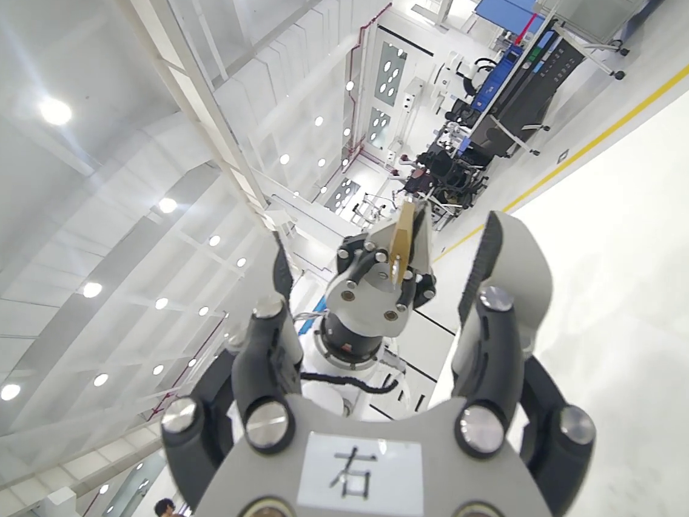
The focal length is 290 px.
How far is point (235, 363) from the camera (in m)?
0.074
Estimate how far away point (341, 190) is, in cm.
659.6
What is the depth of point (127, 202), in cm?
339.3
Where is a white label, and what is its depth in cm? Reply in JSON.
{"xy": [346, 473], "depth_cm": 5.0}
